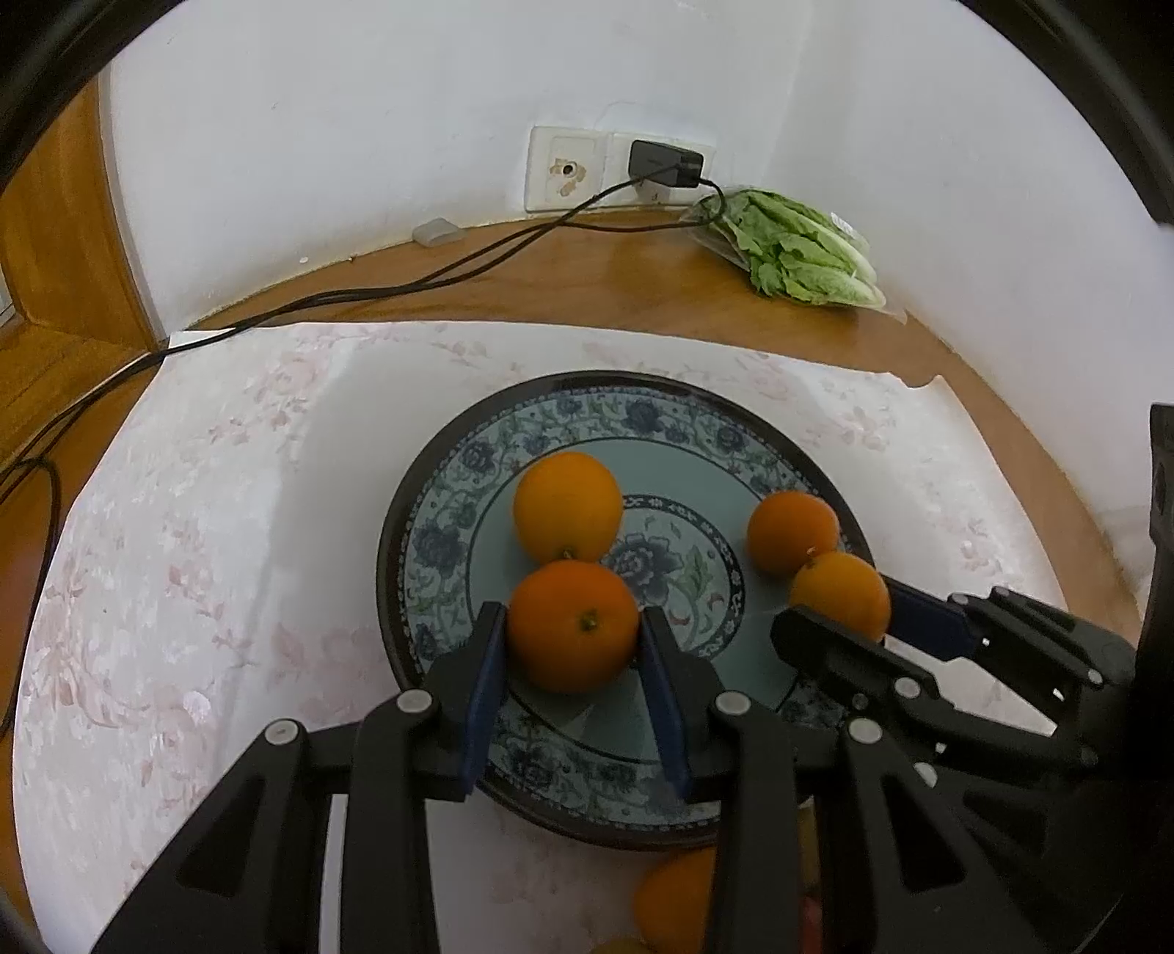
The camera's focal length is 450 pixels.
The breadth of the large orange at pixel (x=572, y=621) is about 3 centimeters.
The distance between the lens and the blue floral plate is 11 centimeters.
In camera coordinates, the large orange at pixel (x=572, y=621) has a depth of 10 centimeters.
